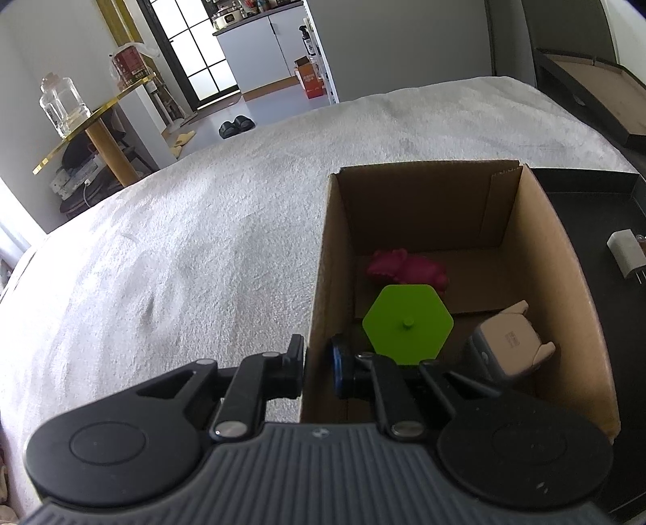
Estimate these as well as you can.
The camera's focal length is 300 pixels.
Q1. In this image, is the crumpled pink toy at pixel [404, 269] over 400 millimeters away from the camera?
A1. no

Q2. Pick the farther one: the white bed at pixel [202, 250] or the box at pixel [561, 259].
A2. the white bed

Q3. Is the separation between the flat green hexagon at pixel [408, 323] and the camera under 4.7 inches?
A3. no

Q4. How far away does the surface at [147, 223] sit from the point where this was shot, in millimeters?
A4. 470 millimeters

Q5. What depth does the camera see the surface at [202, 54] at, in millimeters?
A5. 2195 millimeters

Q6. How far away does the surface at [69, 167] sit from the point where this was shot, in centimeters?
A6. 111.2 centimeters

